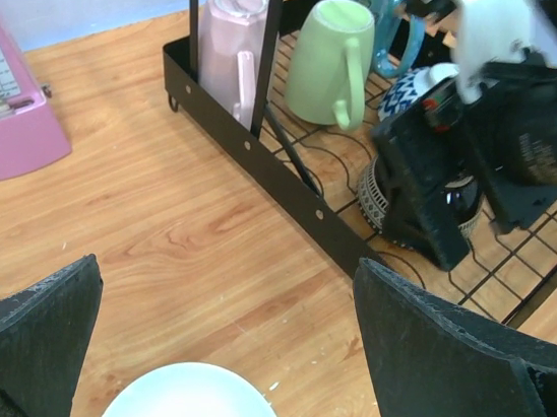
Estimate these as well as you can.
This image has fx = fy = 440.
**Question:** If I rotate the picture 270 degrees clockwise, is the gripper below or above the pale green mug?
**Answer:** below

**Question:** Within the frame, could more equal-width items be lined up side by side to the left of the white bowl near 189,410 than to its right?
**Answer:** no

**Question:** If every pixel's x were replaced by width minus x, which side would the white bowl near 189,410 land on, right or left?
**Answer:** right

